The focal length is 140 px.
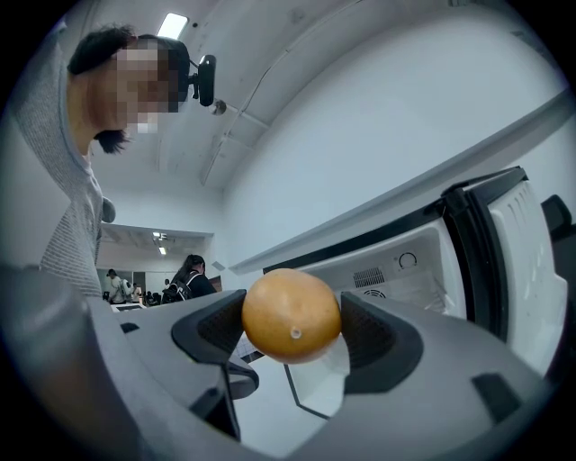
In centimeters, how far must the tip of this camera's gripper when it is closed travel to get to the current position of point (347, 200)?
85.8

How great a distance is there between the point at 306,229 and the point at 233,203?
171.5 cm

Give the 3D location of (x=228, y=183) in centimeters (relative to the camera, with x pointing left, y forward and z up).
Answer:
(135.8, 269.9, 93.1)

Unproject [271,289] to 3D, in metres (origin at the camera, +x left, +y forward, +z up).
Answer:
(0.012, 0.075, -0.037)

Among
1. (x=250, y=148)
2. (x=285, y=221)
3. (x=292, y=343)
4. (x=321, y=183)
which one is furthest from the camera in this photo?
(x=250, y=148)

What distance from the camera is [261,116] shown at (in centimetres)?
161.0

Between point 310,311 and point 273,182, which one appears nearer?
point 310,311

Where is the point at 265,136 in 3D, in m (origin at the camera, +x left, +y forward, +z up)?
(0.371, 1.763, 1.320)

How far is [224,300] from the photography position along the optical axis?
0.218 ft

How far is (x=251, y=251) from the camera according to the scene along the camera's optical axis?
1.642m

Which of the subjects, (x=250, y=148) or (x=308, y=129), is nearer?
(x=308, y=129)

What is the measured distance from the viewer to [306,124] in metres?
1.182

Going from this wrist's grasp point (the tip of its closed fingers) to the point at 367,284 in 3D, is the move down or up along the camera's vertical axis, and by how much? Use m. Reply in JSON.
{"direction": "down", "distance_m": 0.118}

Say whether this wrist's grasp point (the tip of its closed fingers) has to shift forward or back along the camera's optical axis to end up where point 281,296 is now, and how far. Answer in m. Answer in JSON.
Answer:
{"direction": "back", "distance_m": 0.036}

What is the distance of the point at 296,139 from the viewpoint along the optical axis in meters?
1.264

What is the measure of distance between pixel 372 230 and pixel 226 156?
265.2cm

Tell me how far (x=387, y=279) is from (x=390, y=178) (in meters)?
0.622

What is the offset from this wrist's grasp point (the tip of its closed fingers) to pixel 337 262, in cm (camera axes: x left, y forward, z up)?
(-9.0, 12.8, -1.2)

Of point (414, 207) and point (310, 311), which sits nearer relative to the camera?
point (310, 311)

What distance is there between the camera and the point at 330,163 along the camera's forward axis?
95.6 cm

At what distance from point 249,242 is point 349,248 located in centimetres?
162.0

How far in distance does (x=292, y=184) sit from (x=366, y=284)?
3.505ft

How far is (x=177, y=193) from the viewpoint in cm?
218.6

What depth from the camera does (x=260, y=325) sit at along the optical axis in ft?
0.216

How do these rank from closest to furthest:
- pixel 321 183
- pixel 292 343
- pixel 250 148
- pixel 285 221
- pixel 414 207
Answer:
pixel 292 343
pixel 414 207
pixel 321 183
pixel 285 221
pixel 250 148

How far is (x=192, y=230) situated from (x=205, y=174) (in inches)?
45.48

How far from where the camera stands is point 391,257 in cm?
31.8
